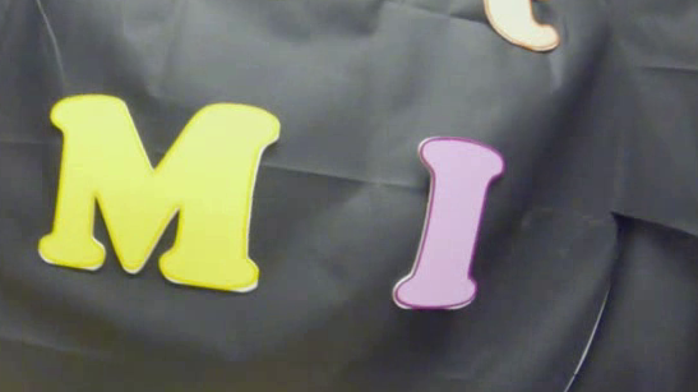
How far apart, point to point, are the spot at pixel <581, 244> and the spot at pixel <299, 158>, in meters? A rough figure will do.
Answer:
0.61
What's the as-the-crow-flies distance from the spot at pixel <416, 15> to the spot at pixel <449, 98>, in meters? A rough figure will do.
Answer:
0.19
Do you think the spot at pixel <449, 121> or the spot at pixel <100, 266> is closer to the camera?
Answer:
spot at pixel <100, 266>
Estimate the distance between the camera and the spot at pixel <449, 98>. Use meters. A rough figure will do.
Answer:
0.71
What's the spatial distance between the spot at pixel <449, 121> and the spot at pixel <100, 266>, in meters? A rough figure will do.
Answer:
0.64
What is the depth value of the spot at pixel <581, 244>, in meters? A rough figure will do.
Answer:
0.77
From the camera, how far is the spot at pixel <416, 15>, in meters? A rough figure will do.
Answer:
0.71
Compute the depth of the spot at pixel <470, 109> in camera coordinates. Use meters. A rough figure will do.
Answer:
0.71
